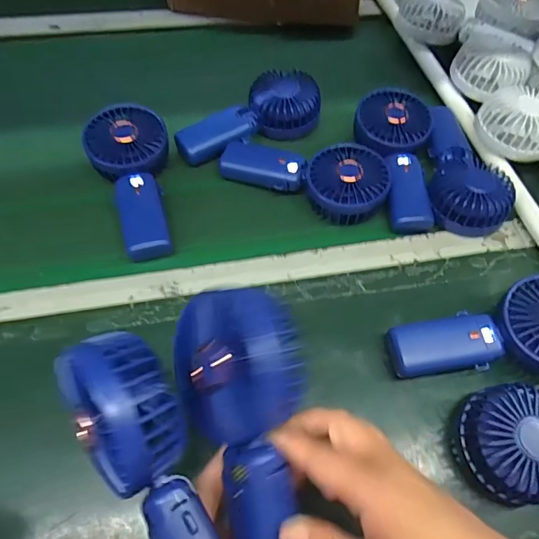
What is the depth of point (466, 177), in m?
0.493
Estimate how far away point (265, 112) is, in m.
0.512
